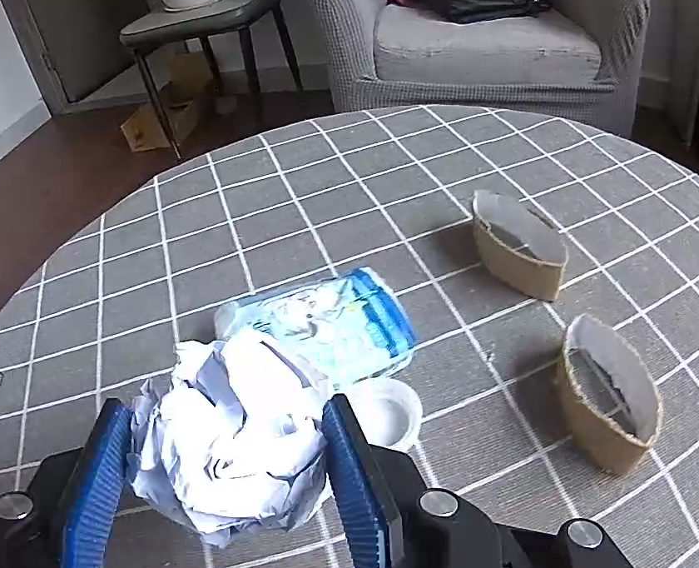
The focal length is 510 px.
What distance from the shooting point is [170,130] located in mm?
1427

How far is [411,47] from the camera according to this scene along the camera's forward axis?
3.055ft

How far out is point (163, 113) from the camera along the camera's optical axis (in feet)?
4.569

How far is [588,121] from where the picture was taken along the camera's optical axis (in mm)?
971

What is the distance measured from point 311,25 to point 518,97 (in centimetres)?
86.9

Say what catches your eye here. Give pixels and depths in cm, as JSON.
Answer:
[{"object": "white lid", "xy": [388, 412], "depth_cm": 19.0}, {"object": "grey armchair", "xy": [483, 54], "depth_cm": 90.8}, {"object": "blue-white plastic wrapper", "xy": [327, 329], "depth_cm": 20.0}, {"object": "crumpled white paper ball", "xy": [235, 446], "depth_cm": 10.5}]

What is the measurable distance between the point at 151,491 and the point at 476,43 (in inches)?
39.58

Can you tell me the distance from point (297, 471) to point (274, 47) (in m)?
1.739

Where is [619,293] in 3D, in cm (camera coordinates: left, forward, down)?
(-13.0, 22.0, 0.5)

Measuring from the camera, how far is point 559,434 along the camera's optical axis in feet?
0.575

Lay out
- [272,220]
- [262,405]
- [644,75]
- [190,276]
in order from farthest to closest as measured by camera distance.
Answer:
[644,75], [272,220], [190,276], [262,405]

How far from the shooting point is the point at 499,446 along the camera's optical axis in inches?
6.89

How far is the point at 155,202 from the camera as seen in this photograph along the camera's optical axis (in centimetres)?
31.3

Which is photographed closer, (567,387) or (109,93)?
(567,387)

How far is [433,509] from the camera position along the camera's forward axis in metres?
0.079

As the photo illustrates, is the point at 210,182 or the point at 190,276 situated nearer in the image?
the point at 190,276

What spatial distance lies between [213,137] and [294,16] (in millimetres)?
491

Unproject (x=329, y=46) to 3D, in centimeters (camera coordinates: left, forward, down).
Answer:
(2.2, 93.7, -46.6)
